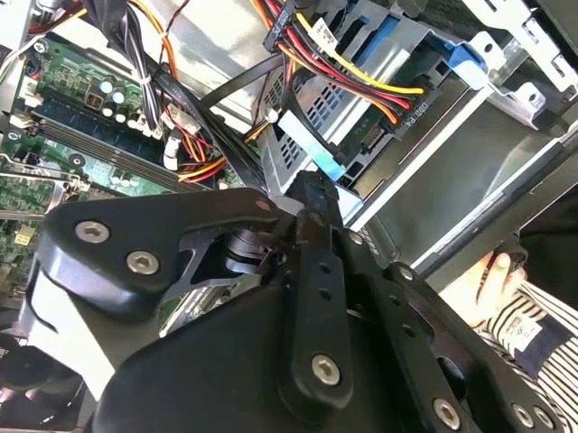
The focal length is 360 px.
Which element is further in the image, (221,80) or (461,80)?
(221,80)

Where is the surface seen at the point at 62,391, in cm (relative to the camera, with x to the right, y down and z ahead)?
(-18.2, 14.3, 28.7)

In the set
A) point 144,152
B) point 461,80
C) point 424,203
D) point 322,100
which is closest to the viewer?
point 461,80

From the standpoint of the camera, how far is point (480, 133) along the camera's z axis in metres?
0.212

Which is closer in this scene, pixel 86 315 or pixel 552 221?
pixel 86 315

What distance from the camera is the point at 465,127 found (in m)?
0.223

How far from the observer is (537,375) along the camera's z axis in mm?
621

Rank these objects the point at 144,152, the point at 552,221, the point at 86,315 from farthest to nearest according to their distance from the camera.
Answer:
1. the point at 552,221
2. the point at 144,152
3. the point at 86,315

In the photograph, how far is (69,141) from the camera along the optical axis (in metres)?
0.262

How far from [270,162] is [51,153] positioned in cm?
18.3

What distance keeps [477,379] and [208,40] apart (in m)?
0.263

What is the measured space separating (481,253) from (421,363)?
13.7 centimetres

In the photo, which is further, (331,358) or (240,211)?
(240,211)

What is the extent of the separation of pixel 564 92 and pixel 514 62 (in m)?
0.024

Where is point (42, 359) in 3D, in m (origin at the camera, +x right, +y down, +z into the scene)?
(-0.202, 0.120, 0.293)

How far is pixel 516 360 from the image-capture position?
66.4 cm

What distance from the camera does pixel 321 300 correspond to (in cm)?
7.9

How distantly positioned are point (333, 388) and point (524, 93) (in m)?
0.153

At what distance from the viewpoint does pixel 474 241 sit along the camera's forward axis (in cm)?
18.2

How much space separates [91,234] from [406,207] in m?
0.214

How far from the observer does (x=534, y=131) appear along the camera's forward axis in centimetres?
17.4

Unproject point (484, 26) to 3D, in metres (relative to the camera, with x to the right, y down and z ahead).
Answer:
(0.075, -0.072, 0.136)

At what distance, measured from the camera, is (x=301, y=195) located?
0.443 ft
